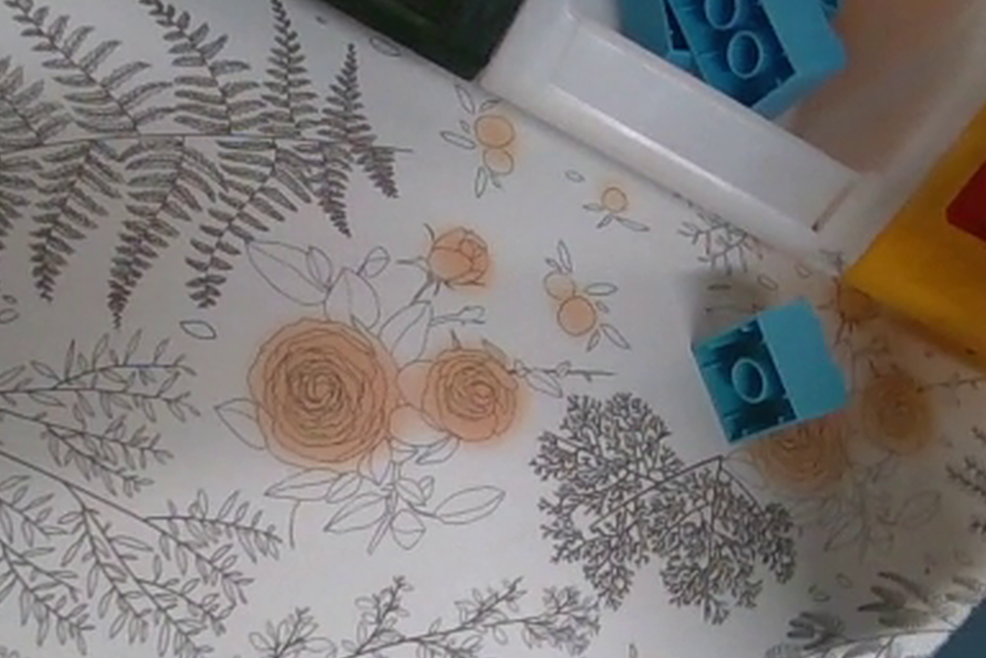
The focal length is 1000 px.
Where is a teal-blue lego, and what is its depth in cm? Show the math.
Pixel: (769, 371)
Edge pixels: (712, 396), (829, 349)
Size in pixels = √((829 - 712)² + (396 - 349)²) = 126 px
True size ≈ 3.6 cm
Depth = focal length · true size / size in pixels = 1000 · 3.6 / 126 = 28.6 cm
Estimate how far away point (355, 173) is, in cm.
28.4
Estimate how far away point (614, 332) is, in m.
0.29
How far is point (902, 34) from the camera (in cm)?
29.7
